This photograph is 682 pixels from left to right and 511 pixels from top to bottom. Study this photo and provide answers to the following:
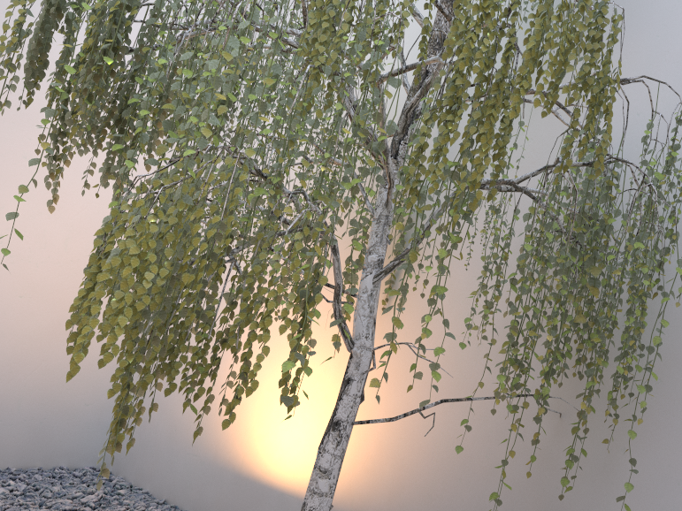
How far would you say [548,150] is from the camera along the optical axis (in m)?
2.97

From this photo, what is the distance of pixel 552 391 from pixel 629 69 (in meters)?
1.29

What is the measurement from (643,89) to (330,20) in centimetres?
136

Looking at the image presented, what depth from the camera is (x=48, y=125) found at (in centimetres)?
441

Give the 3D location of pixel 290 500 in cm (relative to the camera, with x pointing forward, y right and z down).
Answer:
(355, -21, 114)

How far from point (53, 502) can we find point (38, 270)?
4.07 feet

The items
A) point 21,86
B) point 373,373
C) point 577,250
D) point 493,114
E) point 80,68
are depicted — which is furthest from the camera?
point 21,86

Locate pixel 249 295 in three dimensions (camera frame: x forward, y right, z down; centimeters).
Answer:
(182, -20, 9)

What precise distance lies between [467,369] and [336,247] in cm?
92

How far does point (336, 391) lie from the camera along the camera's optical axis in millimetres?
3513

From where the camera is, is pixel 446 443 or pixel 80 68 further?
pixel 446 443

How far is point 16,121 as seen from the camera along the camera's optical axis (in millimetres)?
4311

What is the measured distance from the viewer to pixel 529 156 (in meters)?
3.04

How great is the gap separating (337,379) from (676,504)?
172 cm

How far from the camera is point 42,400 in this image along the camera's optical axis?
4.51m

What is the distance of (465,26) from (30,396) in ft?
11.3

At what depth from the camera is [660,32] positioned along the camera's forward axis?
272cm

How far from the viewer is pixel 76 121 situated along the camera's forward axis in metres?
2.59

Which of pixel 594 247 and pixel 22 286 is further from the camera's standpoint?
pixel 22 286

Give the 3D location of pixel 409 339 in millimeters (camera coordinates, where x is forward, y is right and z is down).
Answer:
(3270, 294, 364)

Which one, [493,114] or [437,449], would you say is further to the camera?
[437,449]

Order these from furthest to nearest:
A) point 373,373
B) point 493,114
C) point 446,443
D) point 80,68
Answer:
point 373,373 > point 446,443 > point 80,68 > point 493,114

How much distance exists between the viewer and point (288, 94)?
6.18 ft
